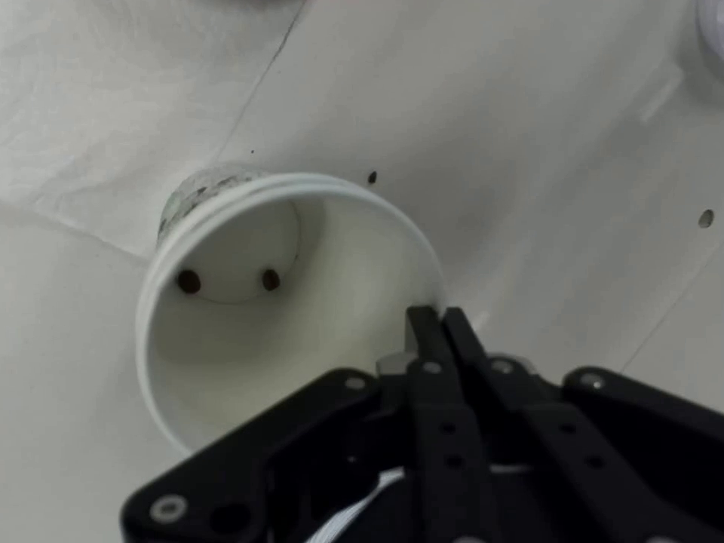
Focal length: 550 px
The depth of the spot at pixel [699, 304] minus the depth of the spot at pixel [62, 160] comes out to 19.6 centimetres.
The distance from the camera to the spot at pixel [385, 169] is 28.3 centimetres.
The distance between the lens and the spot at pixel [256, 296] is 26.8 centimetres.
